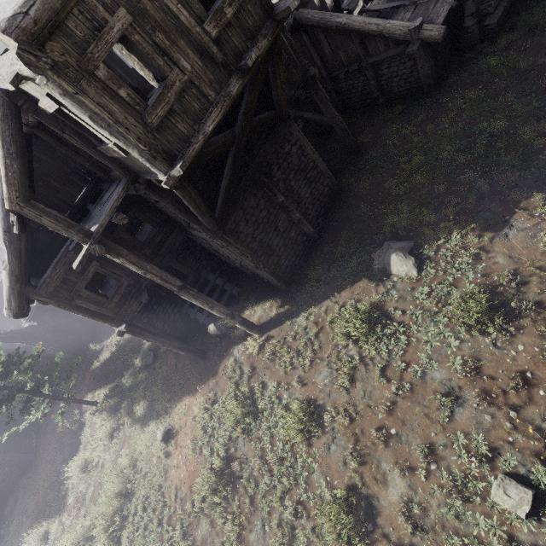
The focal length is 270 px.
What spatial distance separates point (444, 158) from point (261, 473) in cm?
1279

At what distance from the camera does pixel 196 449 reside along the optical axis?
1110cm

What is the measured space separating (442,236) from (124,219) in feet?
30.7

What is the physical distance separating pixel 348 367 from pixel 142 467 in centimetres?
1096

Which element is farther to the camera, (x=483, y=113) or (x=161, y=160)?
(x=483, y=113)

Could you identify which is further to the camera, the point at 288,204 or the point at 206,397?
the point at 206,397

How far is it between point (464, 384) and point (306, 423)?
463 cm

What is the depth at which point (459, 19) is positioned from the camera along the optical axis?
39.3ft

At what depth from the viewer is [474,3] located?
440 inches

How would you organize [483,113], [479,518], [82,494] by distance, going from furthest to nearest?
[82,494] > [483,113] > [479,518]

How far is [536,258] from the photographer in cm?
689

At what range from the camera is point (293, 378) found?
9.85 m

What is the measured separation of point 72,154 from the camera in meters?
8.44

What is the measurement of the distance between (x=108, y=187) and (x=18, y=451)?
22.5m

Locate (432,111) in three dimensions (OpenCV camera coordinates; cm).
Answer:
(683, -694, 1173)

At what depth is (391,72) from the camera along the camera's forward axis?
1274cm

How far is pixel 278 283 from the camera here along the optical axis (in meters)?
11.7

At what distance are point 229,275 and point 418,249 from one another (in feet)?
32.1

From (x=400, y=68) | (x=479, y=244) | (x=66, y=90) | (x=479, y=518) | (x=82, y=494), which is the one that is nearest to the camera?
(x=66, y=90)

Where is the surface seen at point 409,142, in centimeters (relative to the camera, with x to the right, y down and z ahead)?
(580, -558, 1163)

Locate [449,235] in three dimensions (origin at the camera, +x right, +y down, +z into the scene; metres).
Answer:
(5.49, -1.16, 8.50)

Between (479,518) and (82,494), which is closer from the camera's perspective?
(479,518)

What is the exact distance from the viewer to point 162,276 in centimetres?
857
